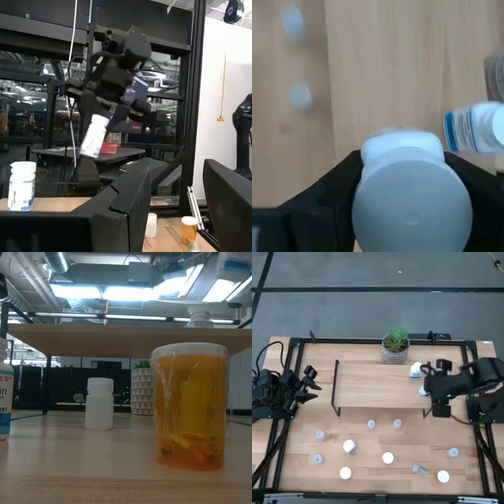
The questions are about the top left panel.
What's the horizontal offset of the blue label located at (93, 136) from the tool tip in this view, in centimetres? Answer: 13.2 to the left
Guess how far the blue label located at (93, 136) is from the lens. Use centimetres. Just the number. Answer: 44.8
